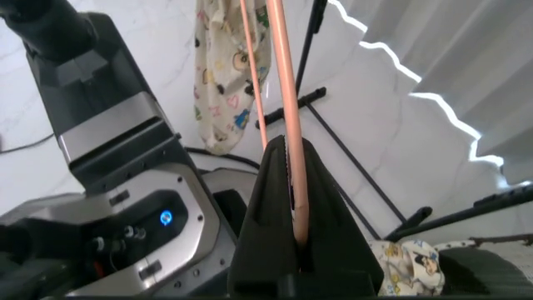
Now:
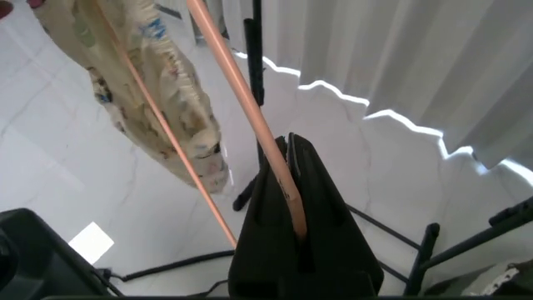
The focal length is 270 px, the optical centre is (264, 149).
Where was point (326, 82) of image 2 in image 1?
[388, 47]
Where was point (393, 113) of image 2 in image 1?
[440, 100]
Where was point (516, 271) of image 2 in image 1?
[473, 242]
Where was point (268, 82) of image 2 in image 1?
[332, 28]
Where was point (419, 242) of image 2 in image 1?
[406, 217]
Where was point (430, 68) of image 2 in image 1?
[499, 63]
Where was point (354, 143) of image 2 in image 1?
[388, 113]
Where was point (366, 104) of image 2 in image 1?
[417, 82]
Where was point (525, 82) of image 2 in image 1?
out of view
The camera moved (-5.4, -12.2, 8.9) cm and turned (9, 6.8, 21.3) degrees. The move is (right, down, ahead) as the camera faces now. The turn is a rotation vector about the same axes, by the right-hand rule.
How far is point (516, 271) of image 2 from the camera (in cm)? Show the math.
In image 1: (473, 242)
Lens distortion: too large to triangulate
Depth ≈ 55.6 cm
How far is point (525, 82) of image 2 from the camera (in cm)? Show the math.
In image 1: out of view, so can't triangulate
Depth ≈ 92.8 cm
